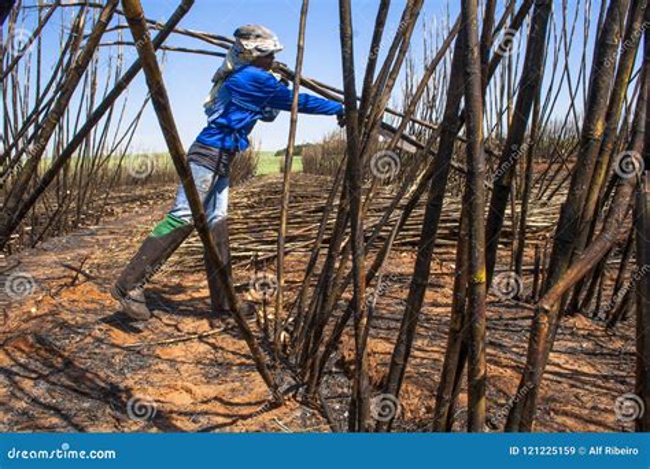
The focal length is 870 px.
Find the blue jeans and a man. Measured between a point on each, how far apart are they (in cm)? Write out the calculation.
Blue jeans: at (206, 194), depth ≈ 468.9 cm
Man: at (215, 159), depth ≈ 464.5 cm
Difference across the image ≈ 19.0 cm
Depth difference = 468.9 − 464.5 = 4.4 cm
Distance = √(difference across the image² + depth difference²) = √(19.0² + 4.4²) = 19.5 cm
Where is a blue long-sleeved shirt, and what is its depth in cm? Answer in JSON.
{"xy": [253, 107], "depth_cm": 461.1}
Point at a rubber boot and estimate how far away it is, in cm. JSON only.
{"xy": [148, 265], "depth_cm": 466.0}
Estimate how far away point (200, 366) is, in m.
4.195
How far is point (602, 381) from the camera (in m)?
3.931
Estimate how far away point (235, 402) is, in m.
3.849
